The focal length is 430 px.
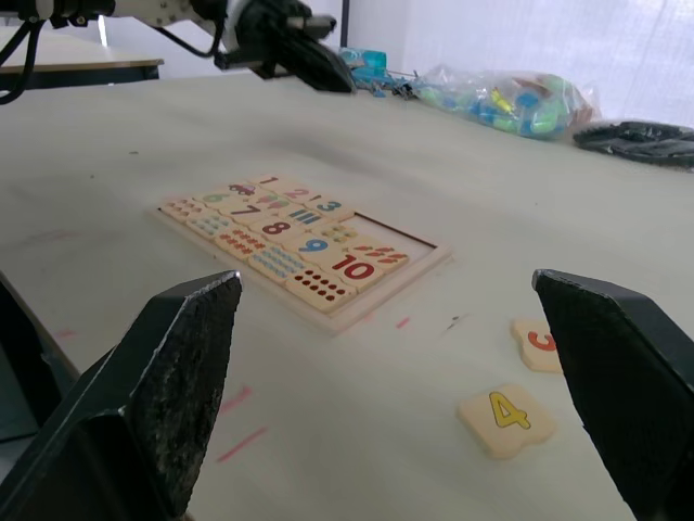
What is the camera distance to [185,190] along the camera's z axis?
36.5 cm

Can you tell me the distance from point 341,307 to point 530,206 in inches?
9.31

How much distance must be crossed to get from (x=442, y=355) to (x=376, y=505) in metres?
0.085

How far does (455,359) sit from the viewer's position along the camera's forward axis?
8.29 inches

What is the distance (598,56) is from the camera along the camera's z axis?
2.572 feet

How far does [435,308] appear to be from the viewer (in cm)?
24.5

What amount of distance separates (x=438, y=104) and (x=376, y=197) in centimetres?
42.3

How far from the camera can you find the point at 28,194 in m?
0.338

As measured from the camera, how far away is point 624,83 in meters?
0.773

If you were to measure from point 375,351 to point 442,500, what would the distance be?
78 mm

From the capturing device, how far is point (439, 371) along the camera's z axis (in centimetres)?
20.2

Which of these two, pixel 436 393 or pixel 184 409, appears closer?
pixel 184 409

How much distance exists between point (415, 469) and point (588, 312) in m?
0.107

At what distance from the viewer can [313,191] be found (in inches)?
14.70

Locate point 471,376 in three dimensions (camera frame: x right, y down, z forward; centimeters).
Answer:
(6.0, 5.8, 20.1)

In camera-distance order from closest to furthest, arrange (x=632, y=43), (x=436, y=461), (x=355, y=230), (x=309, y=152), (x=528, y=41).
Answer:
(x=436, y=461)
(x=355, y=230)
(x=309, y=152)
(x=632, y=43)
(x=528, y=41)

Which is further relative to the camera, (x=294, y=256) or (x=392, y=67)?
(x=392, y=67)

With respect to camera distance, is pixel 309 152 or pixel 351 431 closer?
pixel 351 431

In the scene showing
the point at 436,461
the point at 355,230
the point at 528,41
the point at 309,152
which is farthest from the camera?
the point at 528,41

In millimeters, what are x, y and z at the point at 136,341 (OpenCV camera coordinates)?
(-33, 13, 65)

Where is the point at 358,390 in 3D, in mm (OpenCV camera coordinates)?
(6, 61, 190)

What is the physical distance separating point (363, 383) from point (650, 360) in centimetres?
14.2

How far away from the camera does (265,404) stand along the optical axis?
180 millimetres
